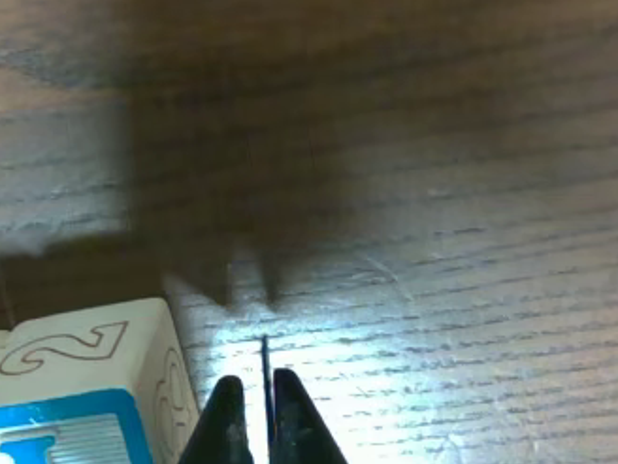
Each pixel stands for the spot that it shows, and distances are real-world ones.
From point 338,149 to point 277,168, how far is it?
0.035 ft

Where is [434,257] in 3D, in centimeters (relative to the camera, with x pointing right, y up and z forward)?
(2.2, -0.4, 11.1)

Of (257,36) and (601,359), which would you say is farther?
(601,359)

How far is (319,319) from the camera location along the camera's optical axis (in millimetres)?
114

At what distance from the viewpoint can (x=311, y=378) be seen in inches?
4.61

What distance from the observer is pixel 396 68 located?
0.330ft

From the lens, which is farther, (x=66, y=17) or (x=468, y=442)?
(x=468, y=442)

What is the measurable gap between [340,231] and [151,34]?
0.151 ft

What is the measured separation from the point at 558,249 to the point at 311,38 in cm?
5.6

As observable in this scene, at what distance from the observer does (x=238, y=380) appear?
9.1 centimetres

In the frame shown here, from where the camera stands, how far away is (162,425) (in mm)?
93

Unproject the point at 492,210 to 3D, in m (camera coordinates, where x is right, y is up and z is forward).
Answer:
(0.031, 0.004, 0.109)

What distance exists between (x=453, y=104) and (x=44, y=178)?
2.79 inches

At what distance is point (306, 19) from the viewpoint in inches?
3.83

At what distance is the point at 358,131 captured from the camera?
0.103 meters

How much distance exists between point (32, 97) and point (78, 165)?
1.4 centimetres

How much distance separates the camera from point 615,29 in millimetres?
101

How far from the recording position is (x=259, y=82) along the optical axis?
10.0 centimetres

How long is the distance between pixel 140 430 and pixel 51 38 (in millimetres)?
63

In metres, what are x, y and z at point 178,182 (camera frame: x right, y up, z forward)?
(-0.023, 0.009, 0.104)
